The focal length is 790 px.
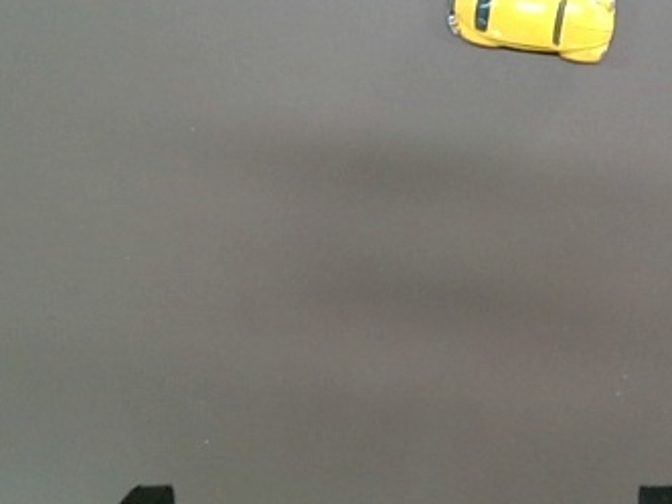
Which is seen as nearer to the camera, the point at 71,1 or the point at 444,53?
the point at 444,53

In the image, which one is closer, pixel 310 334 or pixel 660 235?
pixel 660 235

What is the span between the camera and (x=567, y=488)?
0.635 metres

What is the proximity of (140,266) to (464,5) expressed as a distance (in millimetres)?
320

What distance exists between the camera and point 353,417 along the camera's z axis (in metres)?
0.649

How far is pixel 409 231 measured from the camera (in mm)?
585

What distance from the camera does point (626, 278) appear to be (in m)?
0.565

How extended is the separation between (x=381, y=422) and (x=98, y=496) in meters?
0.261

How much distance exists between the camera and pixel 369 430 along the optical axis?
651 millimetres

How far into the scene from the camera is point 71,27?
0.582 m

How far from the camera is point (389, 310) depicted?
2.003ft

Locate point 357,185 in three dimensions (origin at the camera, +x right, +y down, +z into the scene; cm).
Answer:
(1.7, -4.9, 58.1)

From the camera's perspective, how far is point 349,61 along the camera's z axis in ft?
1.808

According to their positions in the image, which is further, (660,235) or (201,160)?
(201,160)

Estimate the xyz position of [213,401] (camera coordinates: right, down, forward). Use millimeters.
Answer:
(-97, 121, 668)

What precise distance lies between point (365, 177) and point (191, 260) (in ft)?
0.501

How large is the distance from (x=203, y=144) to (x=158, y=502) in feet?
1.522
